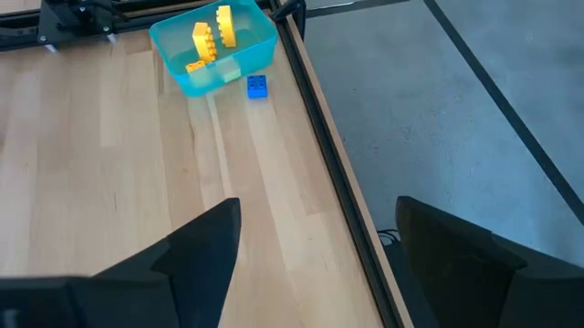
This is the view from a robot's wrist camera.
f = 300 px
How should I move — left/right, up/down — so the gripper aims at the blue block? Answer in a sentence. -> Lining up the fingers on the blue block means moving them 6.7 centimeters left and 0.2 centimeters up.
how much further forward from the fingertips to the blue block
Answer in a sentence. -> Measured along the approach axis, the fingertips are short of the blue block by 41.7 centimeters.
